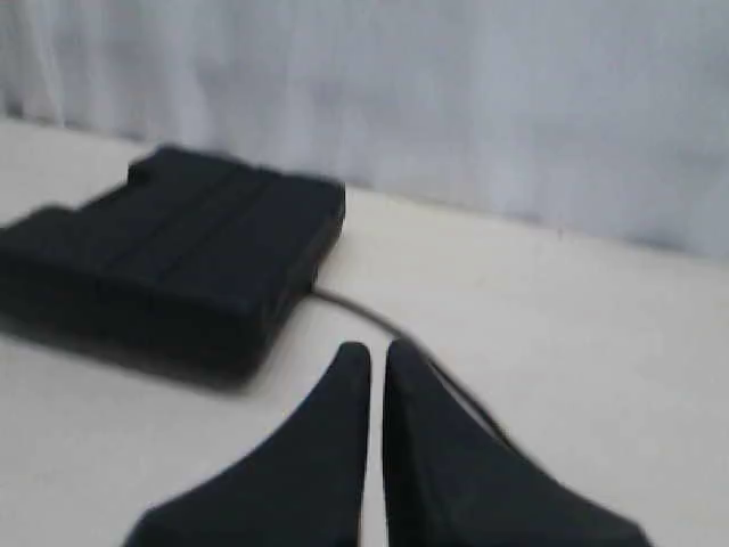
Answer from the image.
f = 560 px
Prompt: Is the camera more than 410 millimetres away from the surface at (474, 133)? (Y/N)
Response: Y

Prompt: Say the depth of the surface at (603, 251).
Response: Approx. 69.0 centimetres

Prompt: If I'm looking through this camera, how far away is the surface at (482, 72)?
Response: Approx. 64.8 centimetres

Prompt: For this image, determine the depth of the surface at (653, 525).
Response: Approx. 34.7 centimetres

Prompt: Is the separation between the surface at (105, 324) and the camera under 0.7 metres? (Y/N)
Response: Y

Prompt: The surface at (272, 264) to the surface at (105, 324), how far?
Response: Approx. 12.3 centimetres

